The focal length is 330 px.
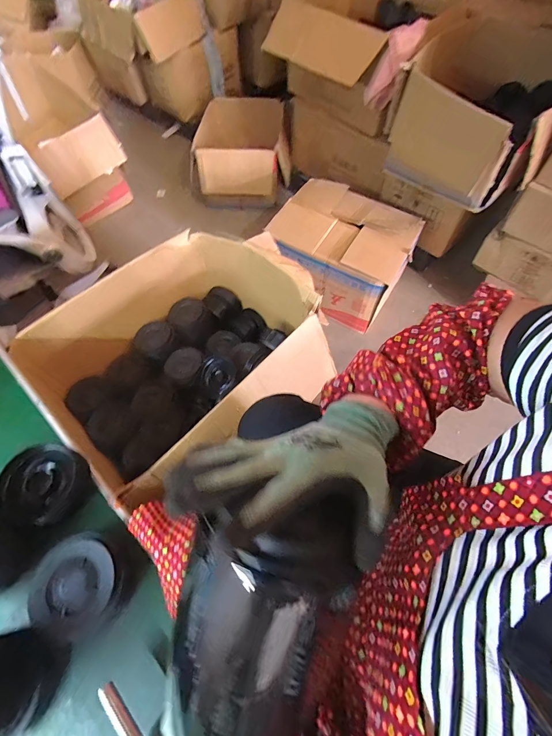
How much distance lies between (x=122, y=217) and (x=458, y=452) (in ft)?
7.542

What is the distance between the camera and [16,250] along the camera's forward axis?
43.61 inches

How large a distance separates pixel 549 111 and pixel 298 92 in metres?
1.462

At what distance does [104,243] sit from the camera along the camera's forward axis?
2.208 m

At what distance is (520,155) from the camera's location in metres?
1.076

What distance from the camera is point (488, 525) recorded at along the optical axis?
246 millimetres

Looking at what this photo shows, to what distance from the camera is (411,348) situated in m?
0.346

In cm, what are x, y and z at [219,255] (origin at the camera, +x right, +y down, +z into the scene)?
(-16.9, -33.3, 98.3)

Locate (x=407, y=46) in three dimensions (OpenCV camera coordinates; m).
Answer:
(0.470, -1.146, 1.181)

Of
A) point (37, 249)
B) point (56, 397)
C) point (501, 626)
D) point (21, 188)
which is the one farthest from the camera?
point (37, 249)

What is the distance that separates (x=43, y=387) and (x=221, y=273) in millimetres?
578

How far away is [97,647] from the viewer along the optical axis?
46.0 cm

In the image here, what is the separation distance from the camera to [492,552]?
0.233m

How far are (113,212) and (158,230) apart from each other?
0.931 feet

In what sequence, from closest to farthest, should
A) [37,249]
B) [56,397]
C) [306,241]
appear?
[56,397] → [37,249] → [306,241]

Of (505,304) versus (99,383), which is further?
(99,383)

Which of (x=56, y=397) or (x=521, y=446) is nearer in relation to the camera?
(x=521, y=446)

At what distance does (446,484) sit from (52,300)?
184.6 cm

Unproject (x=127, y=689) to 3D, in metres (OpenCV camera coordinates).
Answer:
(-0.199, 0.432, 0.444)

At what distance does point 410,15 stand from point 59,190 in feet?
6.623

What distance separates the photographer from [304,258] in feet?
4.709

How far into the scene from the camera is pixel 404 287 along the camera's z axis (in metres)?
1.567

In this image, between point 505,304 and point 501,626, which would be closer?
point 501,626
